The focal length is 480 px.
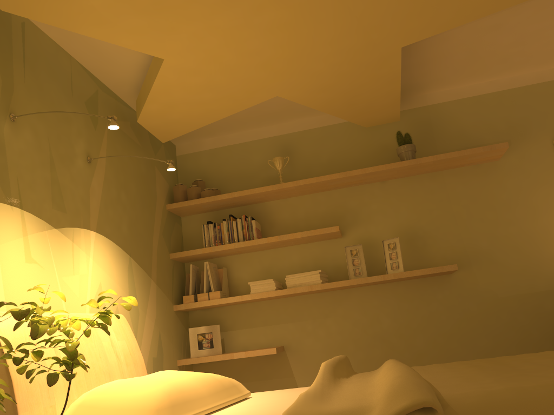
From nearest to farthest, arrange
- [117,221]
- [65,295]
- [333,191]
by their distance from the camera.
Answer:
1. [65,295]
2. [117,221]
3. [333,191]

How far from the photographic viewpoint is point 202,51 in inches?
99.6

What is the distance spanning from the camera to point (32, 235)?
223cm

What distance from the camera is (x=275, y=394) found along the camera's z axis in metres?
2.35

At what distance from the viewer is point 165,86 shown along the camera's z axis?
2.82 metres

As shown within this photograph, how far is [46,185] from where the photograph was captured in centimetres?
240

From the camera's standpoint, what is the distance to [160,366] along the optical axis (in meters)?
3.26

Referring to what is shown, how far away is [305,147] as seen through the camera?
4.04 meters

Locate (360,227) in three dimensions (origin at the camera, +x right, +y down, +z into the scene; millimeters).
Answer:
(656, 156, 3790)

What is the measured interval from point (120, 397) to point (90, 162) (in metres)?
1.48

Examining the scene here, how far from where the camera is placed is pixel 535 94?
3744 millimetres

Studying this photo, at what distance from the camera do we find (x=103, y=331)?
2469 millimetres

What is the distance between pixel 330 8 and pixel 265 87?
77cm

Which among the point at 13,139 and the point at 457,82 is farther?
the point at 457,82

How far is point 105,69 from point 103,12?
0.91 metres

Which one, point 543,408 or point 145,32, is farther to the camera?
point 145,32

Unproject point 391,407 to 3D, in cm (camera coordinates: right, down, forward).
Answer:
(33, 57, 136)

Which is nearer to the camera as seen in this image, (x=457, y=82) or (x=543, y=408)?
(x=543, y=408)

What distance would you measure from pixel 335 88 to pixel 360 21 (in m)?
0.69

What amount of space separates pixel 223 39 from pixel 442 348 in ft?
8.51

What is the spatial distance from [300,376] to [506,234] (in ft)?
6.13

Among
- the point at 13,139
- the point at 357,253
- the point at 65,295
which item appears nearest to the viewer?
the point at 13,139

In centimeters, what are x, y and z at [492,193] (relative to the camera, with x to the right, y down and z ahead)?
(163, -11, 365)
